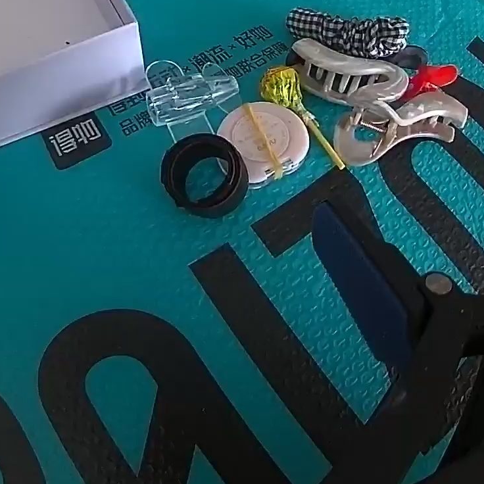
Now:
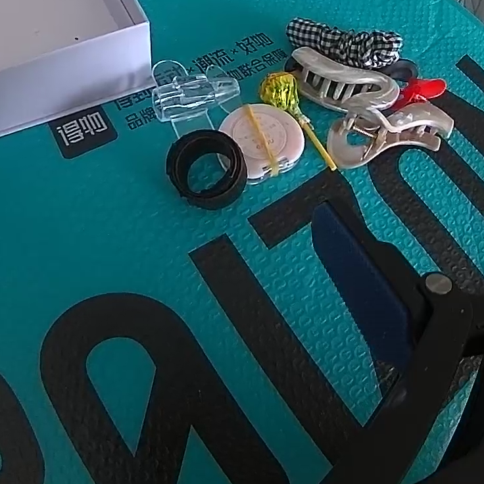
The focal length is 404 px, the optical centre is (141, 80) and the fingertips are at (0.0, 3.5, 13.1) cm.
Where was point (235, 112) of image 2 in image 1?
[234, 112]
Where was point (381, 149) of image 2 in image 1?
[391, 144]
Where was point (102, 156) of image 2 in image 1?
[97, 165]
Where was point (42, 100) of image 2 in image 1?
[34, 109]
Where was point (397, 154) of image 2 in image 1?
[409, 148]
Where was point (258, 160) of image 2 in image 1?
[260, 163]
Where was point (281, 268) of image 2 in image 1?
[287, 277]
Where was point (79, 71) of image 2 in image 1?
[70, 76]
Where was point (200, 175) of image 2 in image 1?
[199, 182]
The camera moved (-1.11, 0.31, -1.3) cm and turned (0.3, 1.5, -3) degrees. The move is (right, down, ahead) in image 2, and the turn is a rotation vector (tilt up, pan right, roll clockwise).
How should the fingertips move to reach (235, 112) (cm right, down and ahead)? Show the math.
Match in image 1: (234, 112)
Lens distortion: small
Corrected for the turn = (234, 112) rotated by (-0.3, -1.5, 3) degrees = (221, 118)
Disparity in x = 221 − 235 = -14 px
Pixels from centre = 221 − 141 = 80 px
Depth = (focal length × move right − pixels from centre × move ahead) ÷ disparity = (404 × (-1.11) − 80 × (-1.3)) ÷ (-14) = (-448.44 − (-104)) ÷ (-14) = -344.44 ÷ (-14) = 24.6 cm
Right of the camera = (x − centre x) × depth ÷ focal length = (235 − 141) × 24.6 ÷ 404 = 5.7 cm
Down from the camera = (y − centre y) × depth ÷ focal length = (112 − 80) × 24.6 ÷ 404 = 1.9 cm
Offset = (right, down, depth) − fingertips = (5.7, 1.9, 24.6) − (0.0, 3.5, 13.1) = (5.7, -1.6, 11.5) cm
Would closing now pinch that exact spot? no
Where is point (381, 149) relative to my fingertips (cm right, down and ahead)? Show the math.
Match in image 1: (391, 144)
Lens distortion: too large to triangulate
Estimated depth ≈ 21.8 cm
Right of the camera ≈ 15.0 cm
Down from the camera ≈ 4.3 cm
Offset = (right, down, depth) − fingertips = (15.0, 4.3, 21.8) − (0.0, 3.5, 13.1) = (15.0, 0.8, 8.7) cm
Would closing now pinch that exact spot? no
